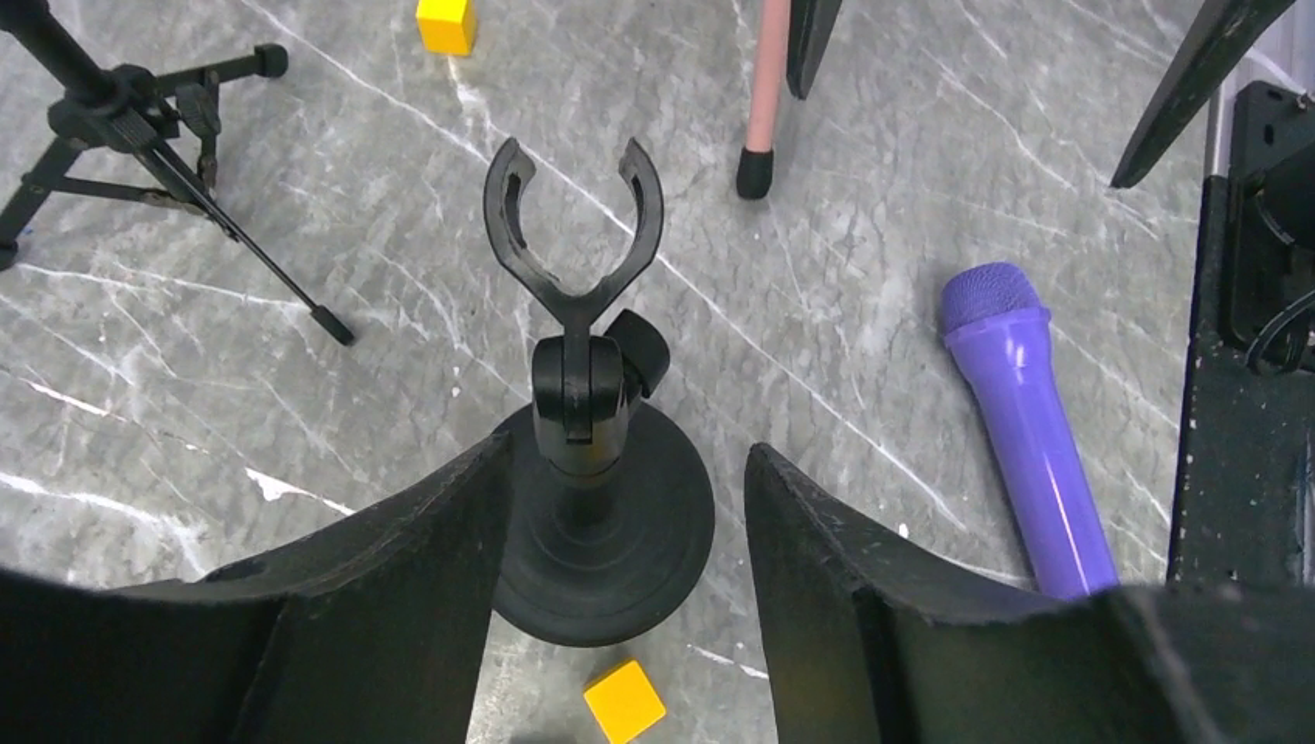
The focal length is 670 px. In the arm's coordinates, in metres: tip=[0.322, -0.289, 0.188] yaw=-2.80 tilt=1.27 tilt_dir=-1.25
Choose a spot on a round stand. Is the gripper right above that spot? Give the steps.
Round stand: pixel (605, 529)
Spot straight below the gripper: (615, 547)
Offset right in the image ~ -0.005 m
Offset up in the image ~ 0.007 m
Image right, in the arm's axes = (cos(yaw), sin(yaw)) = (cos(-2.80), sin(-2.80)) = (-0.942, -0.335)
Image up, in the arm's axes = (-sin(yaw), cos(yaw)) = (0.335, -0.942)
Move = offset right * image right + offset up * image up = -0.005 * (-0.942, -0.335) + 0.007 * (0.335, -0.942) = (0.007, -0.005) m
Goal = tip + move = (0.322, -0.289) + (0.007, -0.005) = (0.329, -0.294) m
Distance to move = sqrt(0.007**2 + (-0.005)**2) = 0.009 m
Lined up (within 0.02 m)? 0.009 < 0.02, so yes
